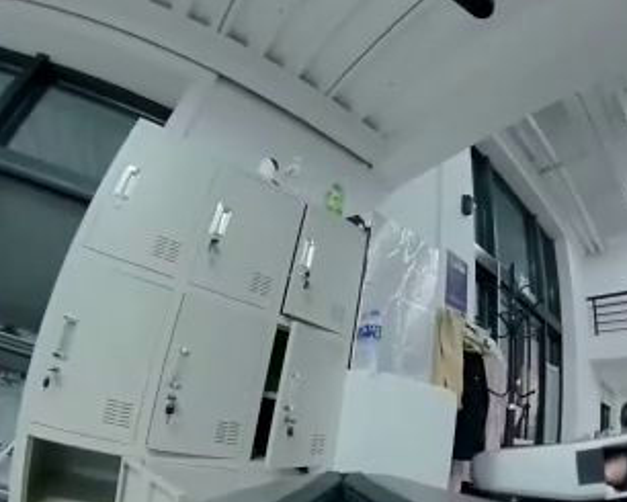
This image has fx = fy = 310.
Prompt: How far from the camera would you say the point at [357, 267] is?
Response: The point at [357, 267] sits about 116.8 centimeters away.

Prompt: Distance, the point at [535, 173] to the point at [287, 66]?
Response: About 452.7 centimeters, straight-line.

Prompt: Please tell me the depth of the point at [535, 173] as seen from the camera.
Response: 439.9 centimeters from the camera.

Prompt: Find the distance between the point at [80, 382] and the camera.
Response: Approximately 60.2 centimeters.

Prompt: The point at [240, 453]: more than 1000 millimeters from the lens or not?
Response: No

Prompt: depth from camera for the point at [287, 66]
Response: Estimated at 180.6 centimeters.

